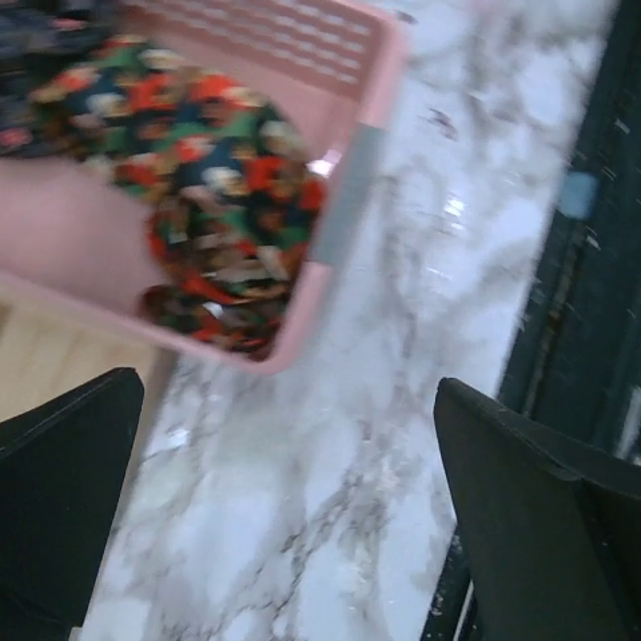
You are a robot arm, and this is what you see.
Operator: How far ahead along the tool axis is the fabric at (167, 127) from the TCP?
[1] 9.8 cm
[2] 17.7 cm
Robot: 2
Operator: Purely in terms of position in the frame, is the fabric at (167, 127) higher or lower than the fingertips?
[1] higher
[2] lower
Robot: 1
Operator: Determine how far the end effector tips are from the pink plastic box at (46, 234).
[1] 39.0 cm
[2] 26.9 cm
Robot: 2
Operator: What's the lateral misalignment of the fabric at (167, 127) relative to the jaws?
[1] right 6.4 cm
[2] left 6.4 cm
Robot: 2
